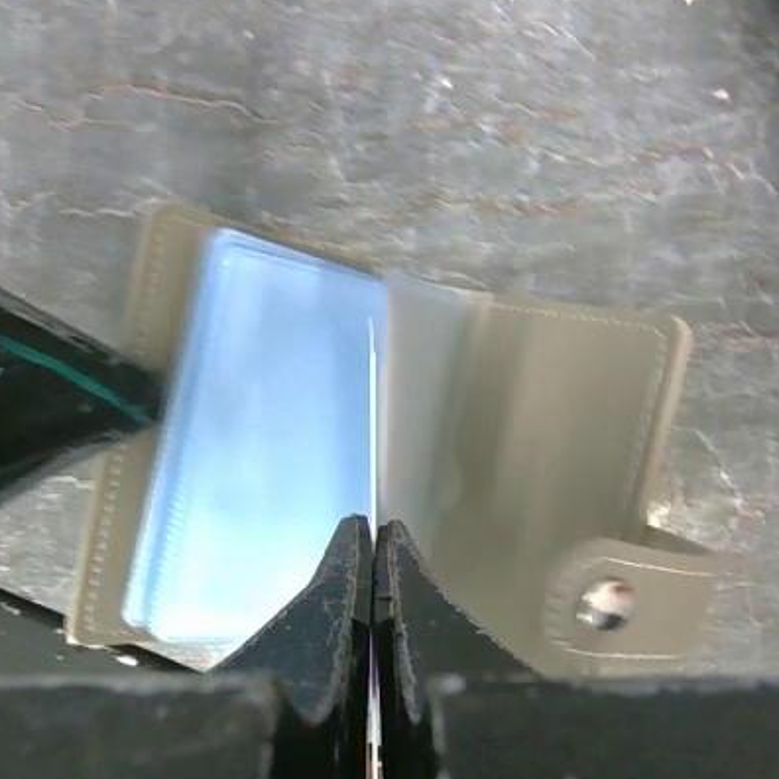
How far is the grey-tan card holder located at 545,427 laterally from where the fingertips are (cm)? 3.4cm right
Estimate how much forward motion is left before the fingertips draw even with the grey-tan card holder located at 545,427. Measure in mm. approximately 19mm
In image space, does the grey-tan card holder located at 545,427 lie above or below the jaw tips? above
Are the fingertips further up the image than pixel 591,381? no
